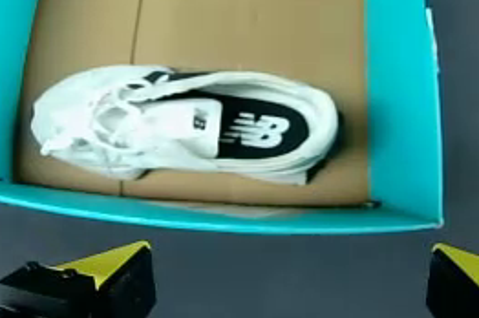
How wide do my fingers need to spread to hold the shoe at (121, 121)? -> 3.1 in
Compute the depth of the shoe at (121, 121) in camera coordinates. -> 11.7 in
